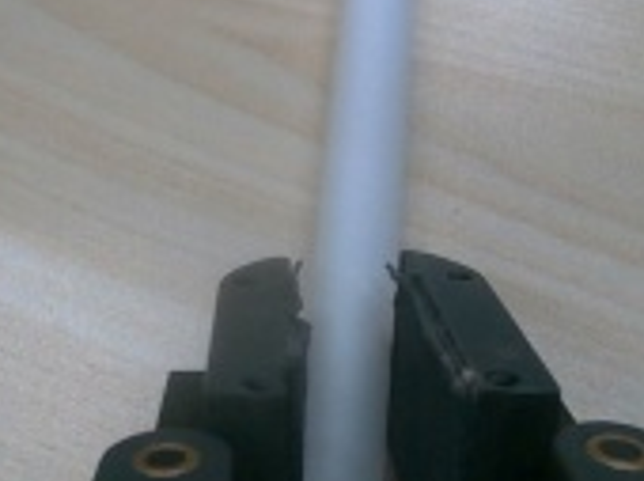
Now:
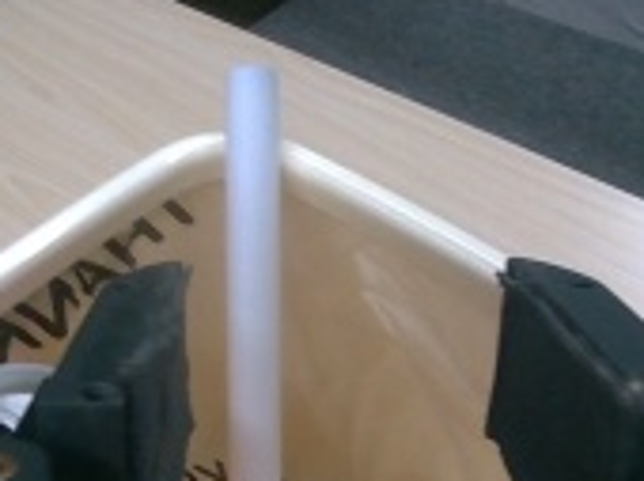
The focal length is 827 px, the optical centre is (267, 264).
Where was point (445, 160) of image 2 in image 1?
out of view
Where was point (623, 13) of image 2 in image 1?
out of view
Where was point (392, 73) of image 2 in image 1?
out of view
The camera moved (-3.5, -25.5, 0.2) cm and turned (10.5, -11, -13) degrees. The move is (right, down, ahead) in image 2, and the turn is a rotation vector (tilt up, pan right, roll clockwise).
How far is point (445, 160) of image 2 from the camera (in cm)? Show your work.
Match in image 1: out of view, so can't triangulate
Depth ≈ 39.8 cm
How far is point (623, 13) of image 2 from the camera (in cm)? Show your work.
Match in image 1: out of view, so can't triangulate
Depth ≈ 154.7 cm
